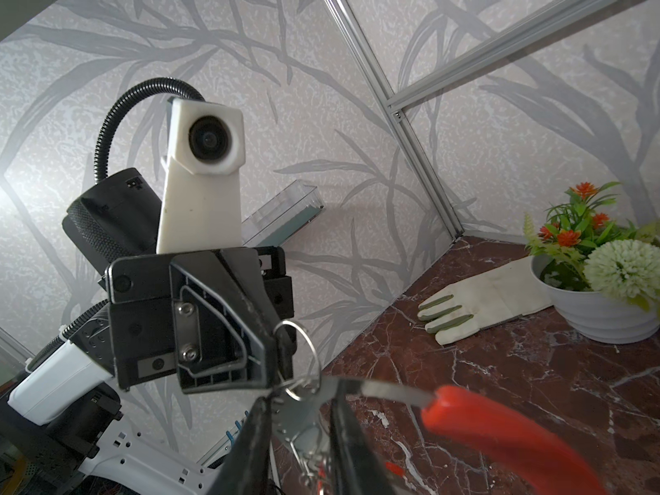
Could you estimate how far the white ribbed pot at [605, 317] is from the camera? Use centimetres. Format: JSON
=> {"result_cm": 40.6}
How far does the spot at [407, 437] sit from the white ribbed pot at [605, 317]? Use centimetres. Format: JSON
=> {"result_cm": 32.3}
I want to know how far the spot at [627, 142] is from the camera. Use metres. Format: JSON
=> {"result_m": 0.465}
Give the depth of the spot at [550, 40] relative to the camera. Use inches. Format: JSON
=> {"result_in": 17.7}
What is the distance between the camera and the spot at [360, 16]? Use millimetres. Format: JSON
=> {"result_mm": 662}
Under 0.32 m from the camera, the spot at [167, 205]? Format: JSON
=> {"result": true}
